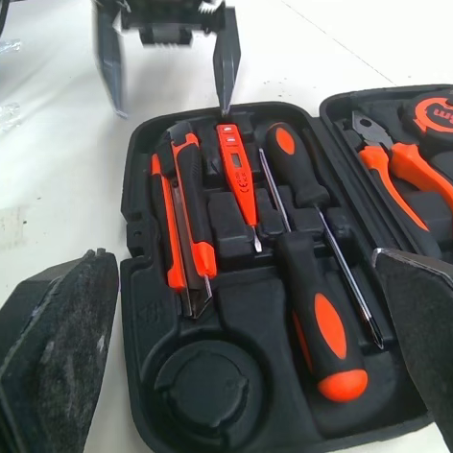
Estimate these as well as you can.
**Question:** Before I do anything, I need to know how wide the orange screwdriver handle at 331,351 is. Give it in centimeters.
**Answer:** 2.2cm.

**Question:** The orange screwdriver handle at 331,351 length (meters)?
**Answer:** 0.093m.

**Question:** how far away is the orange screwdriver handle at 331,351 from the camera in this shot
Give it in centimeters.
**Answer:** 16.7cm.

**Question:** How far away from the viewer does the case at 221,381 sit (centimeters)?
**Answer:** 17.3cm.

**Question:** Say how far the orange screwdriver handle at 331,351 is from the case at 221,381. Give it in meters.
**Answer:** 0.052m.

